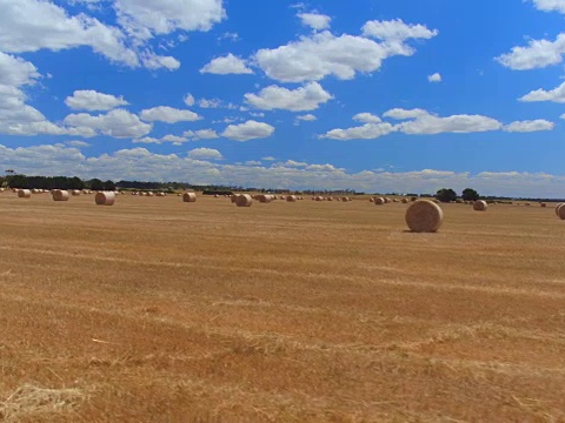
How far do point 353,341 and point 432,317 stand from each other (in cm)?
198

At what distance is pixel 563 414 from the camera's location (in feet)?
18.5

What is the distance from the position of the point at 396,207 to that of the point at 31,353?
214ft

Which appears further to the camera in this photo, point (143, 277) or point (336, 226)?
point (336, 226)

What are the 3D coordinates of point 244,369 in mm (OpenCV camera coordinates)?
(-400, 1659, 6908)

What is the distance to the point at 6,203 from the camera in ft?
162

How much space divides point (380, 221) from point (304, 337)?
29225mm

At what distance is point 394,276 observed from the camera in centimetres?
1359

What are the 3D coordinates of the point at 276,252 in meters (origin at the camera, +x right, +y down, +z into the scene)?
(-0.17, 1.11, 17.91)

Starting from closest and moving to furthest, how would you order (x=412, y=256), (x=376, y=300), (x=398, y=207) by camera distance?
(x=376, y=300) < (x=412, y=256) < (x=398, y=207)

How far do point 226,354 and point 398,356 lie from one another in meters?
1.95

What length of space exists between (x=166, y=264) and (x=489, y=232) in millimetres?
18533

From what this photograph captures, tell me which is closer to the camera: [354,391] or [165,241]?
[354,391]

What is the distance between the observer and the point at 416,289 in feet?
39.3

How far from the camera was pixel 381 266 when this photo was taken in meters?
15.3

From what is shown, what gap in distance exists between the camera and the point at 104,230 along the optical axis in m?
23.8

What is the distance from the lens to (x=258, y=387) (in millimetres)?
6334

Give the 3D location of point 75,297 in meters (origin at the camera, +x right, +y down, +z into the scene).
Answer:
(-3.28, 1.38, 10.54)

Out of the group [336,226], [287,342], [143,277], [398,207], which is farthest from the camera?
[398,207]

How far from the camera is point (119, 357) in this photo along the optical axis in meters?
7.23

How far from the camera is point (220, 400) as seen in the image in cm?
594

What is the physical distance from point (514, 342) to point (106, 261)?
32.2ft
